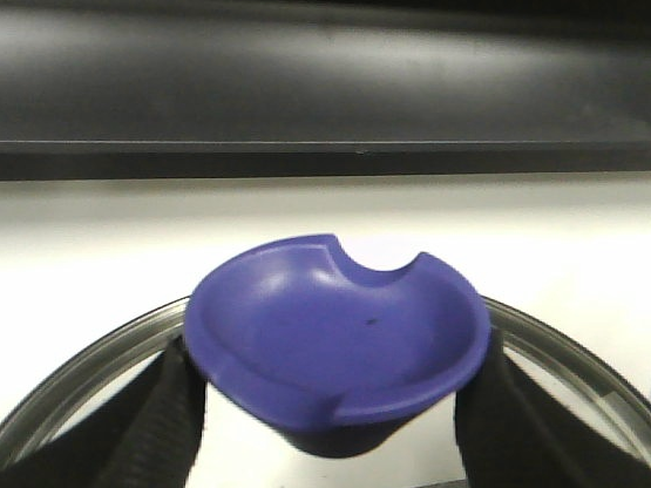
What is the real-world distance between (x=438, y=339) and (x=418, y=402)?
2.5 centimetres

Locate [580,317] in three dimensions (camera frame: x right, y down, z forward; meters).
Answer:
(0.223, 0.064, 0.509)

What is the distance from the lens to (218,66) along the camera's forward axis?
32.6 centimetres

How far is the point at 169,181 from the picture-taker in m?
0.386

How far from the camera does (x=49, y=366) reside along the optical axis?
1.331 ft

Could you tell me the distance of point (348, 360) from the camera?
119 mm

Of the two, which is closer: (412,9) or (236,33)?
(236,33)

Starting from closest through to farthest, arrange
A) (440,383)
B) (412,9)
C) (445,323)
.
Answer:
(440,383), (445,323), (412,9)

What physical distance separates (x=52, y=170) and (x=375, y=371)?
0.826 ft

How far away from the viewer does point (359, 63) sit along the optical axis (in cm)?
34.8

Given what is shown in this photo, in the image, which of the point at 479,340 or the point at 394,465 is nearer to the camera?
the point at 479,340

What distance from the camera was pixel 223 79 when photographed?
32.7 cm

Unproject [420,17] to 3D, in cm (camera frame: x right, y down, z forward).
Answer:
(6.0, -14.3, 35.8)

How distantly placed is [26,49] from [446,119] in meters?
0.241

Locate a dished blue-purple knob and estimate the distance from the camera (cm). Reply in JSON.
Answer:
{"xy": [336, 346], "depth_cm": 12.2}

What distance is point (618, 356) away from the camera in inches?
21.05

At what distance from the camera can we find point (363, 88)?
349 millimetres

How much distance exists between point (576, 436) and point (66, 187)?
0.358m
